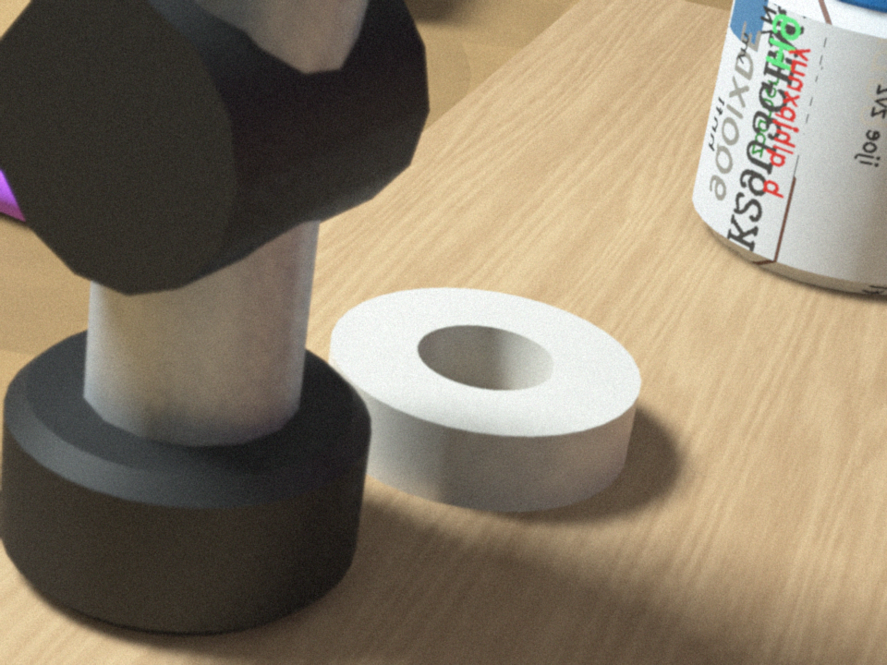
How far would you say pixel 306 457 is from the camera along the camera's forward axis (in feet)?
1.13

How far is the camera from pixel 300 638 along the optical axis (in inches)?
13.91

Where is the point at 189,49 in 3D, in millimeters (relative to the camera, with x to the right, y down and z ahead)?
(-40, -45, 296)

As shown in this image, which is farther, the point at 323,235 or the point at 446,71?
the point at 446,71

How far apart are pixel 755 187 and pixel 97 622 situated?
25.8 centimetres

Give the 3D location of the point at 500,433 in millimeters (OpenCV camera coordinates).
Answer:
(12, 21, 396)

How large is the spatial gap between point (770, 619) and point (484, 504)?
65 mm

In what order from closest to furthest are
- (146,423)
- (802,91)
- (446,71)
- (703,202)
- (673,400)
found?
(146,423)
(673,400)
(802,91)
(703,202)
(446,71)

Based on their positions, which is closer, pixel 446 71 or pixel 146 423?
pixel 146 423

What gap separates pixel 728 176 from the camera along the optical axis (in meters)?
0.54

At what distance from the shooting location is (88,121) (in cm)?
31.3

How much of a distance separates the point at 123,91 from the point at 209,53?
0.02 metres

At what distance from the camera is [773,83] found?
520mm

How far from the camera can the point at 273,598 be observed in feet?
1.14

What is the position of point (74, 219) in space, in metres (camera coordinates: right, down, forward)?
(-0.064, -0.020, 0.322)

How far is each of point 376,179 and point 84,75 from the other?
2.35 inches

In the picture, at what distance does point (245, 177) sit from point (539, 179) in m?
0.29

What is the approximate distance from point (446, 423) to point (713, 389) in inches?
3.94

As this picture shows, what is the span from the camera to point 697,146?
63.1cm

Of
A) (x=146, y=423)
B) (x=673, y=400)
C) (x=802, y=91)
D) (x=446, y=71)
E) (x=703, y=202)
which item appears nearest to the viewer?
(x=146, y=423)

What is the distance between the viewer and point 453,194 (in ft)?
1.85

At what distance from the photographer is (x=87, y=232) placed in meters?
0.32

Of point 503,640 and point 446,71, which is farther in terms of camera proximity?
point 446,71
